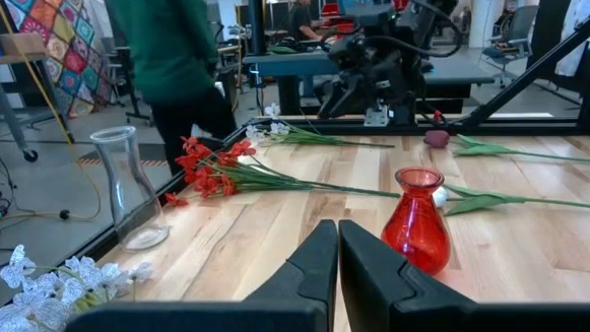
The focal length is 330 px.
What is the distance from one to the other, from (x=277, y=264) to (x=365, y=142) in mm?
397

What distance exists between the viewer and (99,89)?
518.4 cm

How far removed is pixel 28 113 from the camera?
378.0 centimetres

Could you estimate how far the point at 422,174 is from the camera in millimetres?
295

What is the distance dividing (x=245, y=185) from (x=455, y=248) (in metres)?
0.315

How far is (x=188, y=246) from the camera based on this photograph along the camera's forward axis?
396 millimetres

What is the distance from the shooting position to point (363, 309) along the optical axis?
0.073 m

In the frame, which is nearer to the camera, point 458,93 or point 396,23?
point 396,23

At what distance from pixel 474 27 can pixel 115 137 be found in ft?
18.115

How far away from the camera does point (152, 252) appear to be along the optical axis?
1.283ft

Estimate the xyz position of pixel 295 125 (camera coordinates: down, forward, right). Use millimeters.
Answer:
(-97, 794, 1)

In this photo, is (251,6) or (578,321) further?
(251,6)

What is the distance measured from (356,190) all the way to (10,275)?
39.0cm

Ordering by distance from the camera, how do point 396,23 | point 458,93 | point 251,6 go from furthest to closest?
1. point 251,6
2. point 458,93
3. point 396,23

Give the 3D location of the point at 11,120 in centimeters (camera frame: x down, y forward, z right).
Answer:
(-46.1, 342.4, -287.0)

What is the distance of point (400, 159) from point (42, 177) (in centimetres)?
339.5

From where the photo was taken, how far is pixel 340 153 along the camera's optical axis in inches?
25.07

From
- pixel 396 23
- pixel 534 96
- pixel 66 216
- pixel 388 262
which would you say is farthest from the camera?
pixel 534 96

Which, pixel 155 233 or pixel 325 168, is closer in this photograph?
pixel 155 233

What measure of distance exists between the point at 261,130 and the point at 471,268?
1.849ft

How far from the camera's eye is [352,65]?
55.3 cm

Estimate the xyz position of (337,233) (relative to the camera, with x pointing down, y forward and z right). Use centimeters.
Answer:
(1.9, 9.4, 1.2)

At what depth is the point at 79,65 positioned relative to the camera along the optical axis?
4.913 meters
